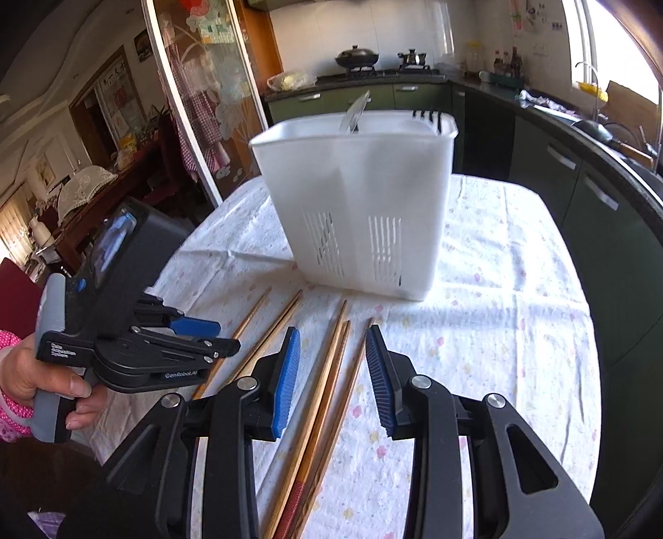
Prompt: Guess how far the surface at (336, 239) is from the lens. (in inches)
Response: 8

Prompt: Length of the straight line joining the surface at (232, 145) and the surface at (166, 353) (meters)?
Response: 1.40

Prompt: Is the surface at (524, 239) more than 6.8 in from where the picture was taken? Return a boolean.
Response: true

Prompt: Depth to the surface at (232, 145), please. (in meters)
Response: 1.23

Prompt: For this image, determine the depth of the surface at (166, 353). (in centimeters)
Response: 13

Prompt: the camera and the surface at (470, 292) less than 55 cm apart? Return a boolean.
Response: true

